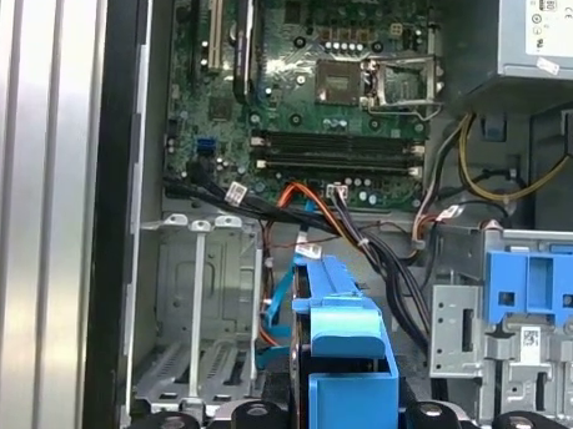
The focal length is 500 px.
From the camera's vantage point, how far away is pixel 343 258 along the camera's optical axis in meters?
0.487

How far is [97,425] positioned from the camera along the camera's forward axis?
310 millimetres

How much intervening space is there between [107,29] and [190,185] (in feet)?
0.502

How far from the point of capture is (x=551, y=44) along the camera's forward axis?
0.324m

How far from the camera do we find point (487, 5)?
0.345 metres

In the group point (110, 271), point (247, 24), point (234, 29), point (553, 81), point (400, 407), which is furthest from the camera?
point (234, 29)

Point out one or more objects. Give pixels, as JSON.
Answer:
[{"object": "empty metal cage", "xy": [200, 308]}]

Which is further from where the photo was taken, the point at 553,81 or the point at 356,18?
the point at 356,18

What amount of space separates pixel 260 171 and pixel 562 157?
0.862 feet

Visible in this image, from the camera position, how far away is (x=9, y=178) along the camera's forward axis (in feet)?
1.583

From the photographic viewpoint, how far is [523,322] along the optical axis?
32.3cm

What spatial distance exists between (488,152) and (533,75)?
15.8 centimetres

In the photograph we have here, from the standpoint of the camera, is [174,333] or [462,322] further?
[174,333]

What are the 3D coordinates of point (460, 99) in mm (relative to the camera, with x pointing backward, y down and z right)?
(-403, -96, 145)

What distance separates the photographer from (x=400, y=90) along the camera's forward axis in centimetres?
46.6

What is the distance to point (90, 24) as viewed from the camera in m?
0.482

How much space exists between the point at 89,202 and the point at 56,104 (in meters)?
0.102

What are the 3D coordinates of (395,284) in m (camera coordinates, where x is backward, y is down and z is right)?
(-0.380, 0.054, 0.083)
